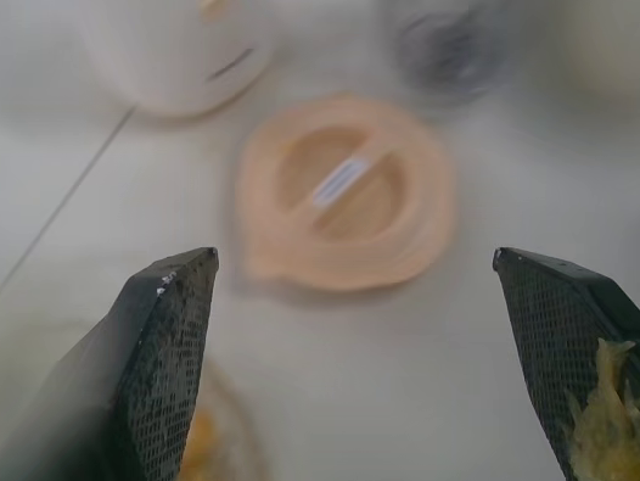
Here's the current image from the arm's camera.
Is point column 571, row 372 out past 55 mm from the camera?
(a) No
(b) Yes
(b) Yes
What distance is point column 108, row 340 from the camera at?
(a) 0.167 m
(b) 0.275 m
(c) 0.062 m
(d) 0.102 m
(c) 0.062 m
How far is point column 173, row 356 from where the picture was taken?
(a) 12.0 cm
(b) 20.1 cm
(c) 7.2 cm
(c) 7.2 cm
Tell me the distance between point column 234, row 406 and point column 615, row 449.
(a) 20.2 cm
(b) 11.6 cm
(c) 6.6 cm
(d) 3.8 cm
(a) 20.2 cm
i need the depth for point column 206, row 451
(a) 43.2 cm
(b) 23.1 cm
(b) 23.1 cm
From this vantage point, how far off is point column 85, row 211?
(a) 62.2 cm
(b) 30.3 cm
(b) 30.3 cm
